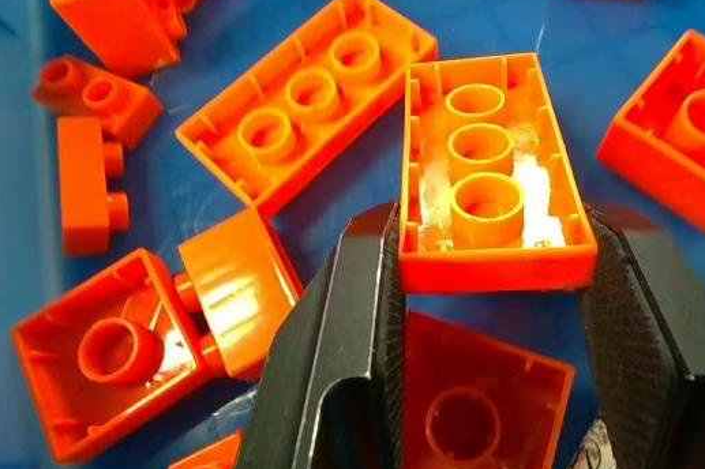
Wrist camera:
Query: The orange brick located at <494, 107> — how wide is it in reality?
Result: 2.9 cm
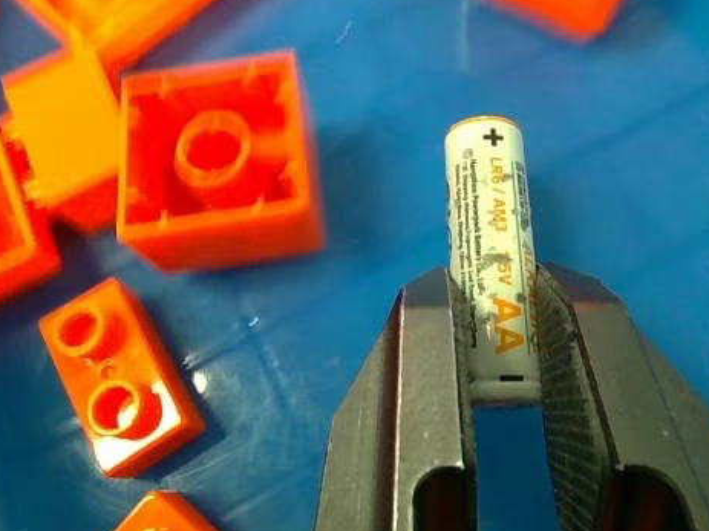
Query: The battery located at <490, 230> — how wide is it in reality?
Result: 1.4 cm
